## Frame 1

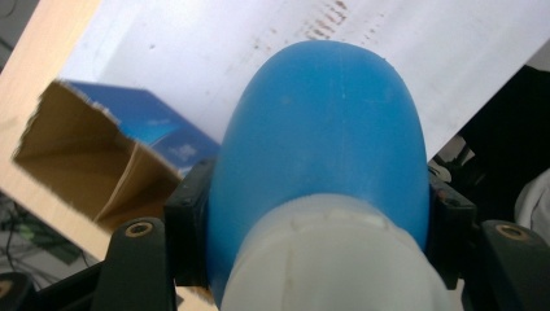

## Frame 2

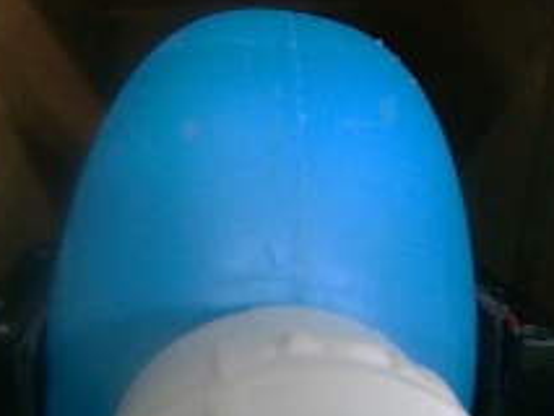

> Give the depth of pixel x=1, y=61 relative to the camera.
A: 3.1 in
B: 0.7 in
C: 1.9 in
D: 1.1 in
A
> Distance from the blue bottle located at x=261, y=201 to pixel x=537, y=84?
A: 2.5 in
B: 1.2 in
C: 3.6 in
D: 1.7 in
A
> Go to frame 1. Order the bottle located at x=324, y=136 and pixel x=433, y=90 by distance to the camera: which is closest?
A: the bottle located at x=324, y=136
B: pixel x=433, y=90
A
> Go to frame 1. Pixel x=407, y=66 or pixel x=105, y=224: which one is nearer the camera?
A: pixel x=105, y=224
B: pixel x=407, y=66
A
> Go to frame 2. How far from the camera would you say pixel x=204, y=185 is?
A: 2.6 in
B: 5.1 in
A
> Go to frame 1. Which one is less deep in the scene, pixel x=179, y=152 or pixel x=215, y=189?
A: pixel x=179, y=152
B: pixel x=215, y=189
B
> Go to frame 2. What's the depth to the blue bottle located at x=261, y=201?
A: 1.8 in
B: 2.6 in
B
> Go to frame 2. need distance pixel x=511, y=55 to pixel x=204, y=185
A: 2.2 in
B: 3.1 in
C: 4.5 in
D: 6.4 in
A
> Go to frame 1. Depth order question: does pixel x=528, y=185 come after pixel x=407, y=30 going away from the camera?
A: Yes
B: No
A
